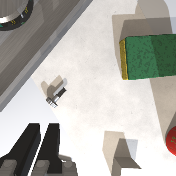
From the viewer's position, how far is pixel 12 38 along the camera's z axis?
0.200 meters

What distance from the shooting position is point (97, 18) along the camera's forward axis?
8.88 inches

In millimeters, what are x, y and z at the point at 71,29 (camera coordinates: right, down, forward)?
(-26, -89, 219)

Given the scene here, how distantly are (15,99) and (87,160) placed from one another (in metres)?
0.147

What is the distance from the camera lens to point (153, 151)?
0.841 feet

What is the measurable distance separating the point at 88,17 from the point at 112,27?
0.042 metres

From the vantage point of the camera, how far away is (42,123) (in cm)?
21.8

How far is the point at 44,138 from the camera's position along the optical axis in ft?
0.335

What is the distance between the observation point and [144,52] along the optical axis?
0.215 meters

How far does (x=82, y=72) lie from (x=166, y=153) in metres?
0.203

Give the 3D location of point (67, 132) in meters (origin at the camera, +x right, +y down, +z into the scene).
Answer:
(-0.032, 0.069, 0.226)

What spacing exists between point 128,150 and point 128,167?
0.035 meters

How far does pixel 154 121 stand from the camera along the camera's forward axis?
9.99 inches

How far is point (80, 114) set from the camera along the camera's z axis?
0.749 ft

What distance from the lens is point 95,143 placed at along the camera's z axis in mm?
236

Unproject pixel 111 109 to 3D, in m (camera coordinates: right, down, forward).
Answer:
(0.037, 0.035, 0.238)

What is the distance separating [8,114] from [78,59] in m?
0.133
